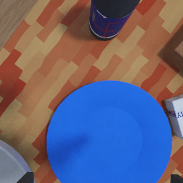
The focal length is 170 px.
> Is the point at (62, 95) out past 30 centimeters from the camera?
no
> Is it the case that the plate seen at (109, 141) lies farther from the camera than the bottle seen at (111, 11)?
yes
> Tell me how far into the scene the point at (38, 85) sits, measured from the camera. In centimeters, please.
Approximately 24.9 centimeters.
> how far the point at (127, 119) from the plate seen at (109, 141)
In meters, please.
roughly 0.041 meters
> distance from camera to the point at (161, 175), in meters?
I'd say 0.247 meters.
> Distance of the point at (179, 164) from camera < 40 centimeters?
yes
